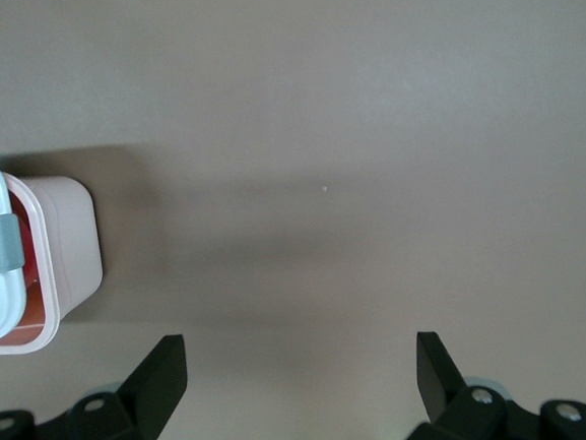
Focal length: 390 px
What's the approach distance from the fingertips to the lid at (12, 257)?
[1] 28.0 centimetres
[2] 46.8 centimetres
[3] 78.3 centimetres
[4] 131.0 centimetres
1
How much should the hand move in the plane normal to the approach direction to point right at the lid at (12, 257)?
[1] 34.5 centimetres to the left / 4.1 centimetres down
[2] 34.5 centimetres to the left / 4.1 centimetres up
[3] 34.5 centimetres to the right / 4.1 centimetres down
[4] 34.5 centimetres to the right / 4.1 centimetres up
1
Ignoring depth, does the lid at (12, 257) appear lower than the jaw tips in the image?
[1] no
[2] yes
1
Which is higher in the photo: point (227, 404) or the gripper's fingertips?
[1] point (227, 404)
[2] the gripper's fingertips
2
